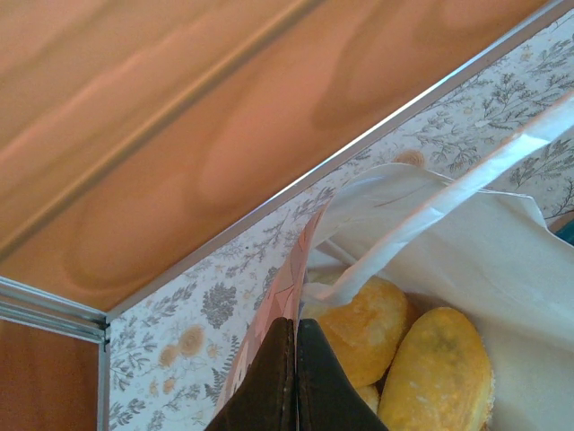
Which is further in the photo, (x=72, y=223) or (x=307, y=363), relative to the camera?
(x=72, y=223)

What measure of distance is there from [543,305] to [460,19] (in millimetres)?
393

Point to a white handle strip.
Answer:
[448,200]

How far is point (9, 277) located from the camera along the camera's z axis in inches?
19.14

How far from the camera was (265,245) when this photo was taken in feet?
1.556

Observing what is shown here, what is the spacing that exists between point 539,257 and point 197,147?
1.240ft

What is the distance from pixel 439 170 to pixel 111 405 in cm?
51.7

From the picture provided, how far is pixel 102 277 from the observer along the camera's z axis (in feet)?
1.796

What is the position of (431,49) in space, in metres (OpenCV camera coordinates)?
(0.191, -0.218, 0.460)

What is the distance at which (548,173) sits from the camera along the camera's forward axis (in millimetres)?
341

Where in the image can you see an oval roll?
(441,372)

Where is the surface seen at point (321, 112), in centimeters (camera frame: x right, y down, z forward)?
(4.6, -13.7, 47.2)

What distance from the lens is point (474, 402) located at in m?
0.208

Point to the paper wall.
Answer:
(289,285)

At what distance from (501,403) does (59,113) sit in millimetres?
467

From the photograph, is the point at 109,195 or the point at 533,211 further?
the point at 109,195

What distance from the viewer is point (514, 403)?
0.219 m

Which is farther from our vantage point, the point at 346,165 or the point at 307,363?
the point at 346,165

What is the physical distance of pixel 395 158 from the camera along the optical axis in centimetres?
44.1

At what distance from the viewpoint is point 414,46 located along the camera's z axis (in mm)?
449
